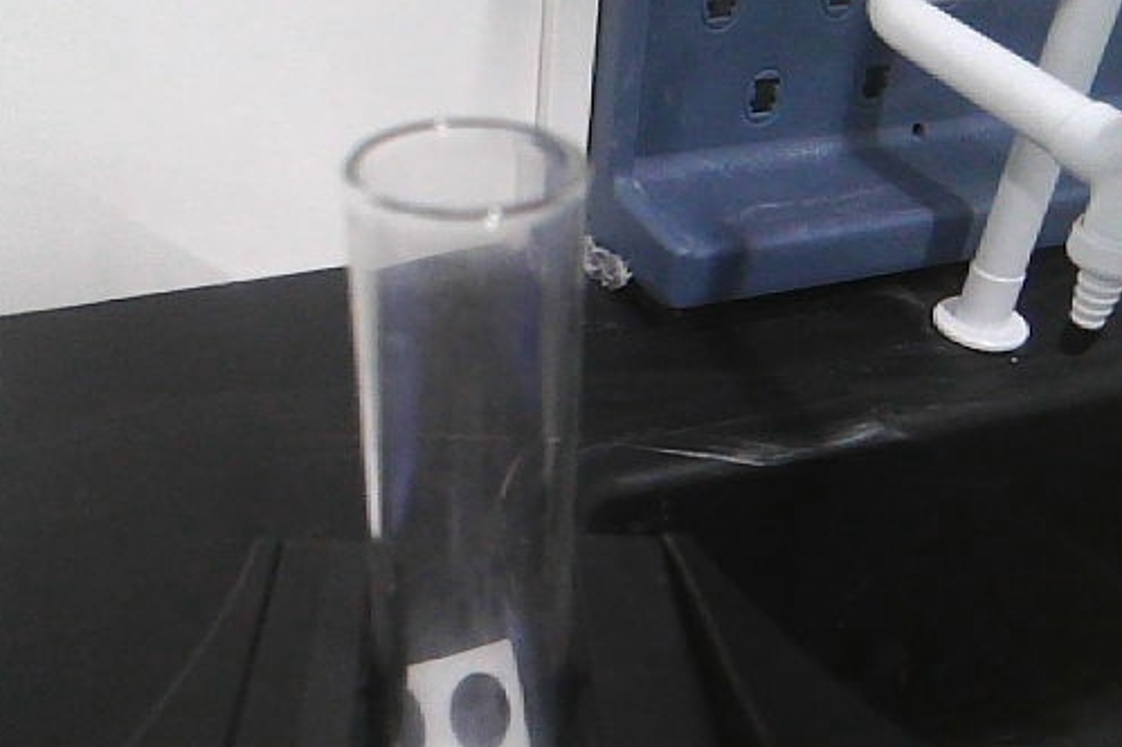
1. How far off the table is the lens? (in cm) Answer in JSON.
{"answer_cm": 32.5}
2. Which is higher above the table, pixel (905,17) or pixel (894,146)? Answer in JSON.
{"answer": "pixel (905,17)"}
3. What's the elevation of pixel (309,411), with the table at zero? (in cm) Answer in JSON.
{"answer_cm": 0.0}
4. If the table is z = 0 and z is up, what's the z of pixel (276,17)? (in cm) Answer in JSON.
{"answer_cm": 14.1}
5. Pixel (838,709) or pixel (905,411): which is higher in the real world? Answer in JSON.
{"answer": "pixel (838,709)"}
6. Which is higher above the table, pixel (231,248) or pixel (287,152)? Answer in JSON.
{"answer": "pixel (287,152)"}
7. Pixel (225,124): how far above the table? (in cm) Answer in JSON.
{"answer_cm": 8.9}
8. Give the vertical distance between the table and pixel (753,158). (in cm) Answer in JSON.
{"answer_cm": 5.3}
